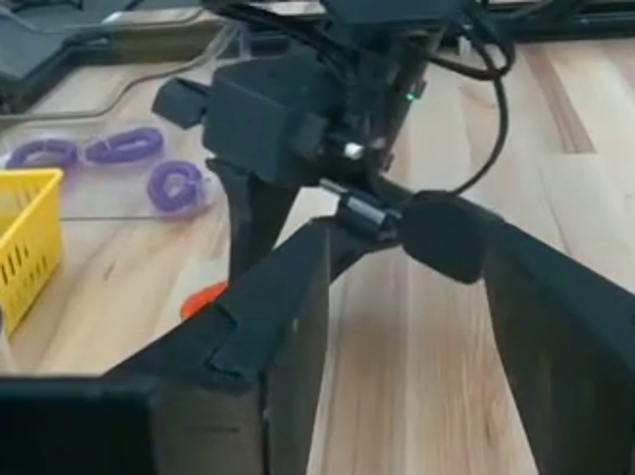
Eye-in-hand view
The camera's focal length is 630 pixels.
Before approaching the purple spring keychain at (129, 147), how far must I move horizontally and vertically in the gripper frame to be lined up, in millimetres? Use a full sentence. Aligning the claw with the purple spring keychain at (129, 147) in the gripper's own frame takes 184 millimetres left and 108 millimetres down.
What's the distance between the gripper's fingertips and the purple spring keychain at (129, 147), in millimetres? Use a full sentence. Right now, the purple spring keychain at (129, 147) is 411 millimetres from the gripper tips.
